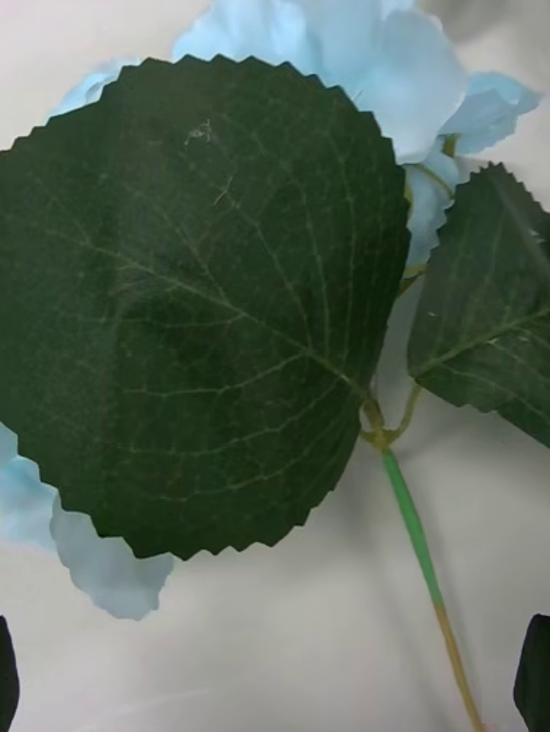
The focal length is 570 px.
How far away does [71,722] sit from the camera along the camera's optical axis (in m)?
0.166

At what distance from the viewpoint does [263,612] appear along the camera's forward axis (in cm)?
16.9

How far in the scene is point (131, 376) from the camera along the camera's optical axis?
99 mm

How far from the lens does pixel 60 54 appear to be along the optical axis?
0.190m

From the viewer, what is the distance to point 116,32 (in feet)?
0.626

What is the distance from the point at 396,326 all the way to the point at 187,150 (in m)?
0.098

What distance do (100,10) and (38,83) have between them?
0.111 ft

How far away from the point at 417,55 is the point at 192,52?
4.7 cm

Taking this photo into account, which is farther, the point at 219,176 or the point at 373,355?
the point at 373,355

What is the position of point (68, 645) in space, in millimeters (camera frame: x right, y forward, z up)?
(-61, 168, -83)

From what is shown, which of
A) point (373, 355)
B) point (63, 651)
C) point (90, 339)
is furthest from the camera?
point (63, 651)

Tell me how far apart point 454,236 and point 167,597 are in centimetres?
13.0

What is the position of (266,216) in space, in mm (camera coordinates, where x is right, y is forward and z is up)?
(-2, 103, 27)

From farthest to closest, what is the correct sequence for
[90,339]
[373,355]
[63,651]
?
[63,651]
[373,355]
[90,339]

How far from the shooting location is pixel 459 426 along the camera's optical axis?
176 millimetres

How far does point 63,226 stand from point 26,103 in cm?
11.6

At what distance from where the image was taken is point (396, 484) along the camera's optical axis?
0.569 feet

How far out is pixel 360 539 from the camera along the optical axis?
172 millimetres

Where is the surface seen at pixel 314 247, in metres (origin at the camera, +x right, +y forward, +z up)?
(0.007, 0.106, 0.022)

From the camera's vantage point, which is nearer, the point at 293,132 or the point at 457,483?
the point at 293,132

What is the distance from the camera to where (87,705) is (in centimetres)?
16.6

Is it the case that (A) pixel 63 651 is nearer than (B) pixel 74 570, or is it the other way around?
(B) pixel 74 570

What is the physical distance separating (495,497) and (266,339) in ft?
0.348
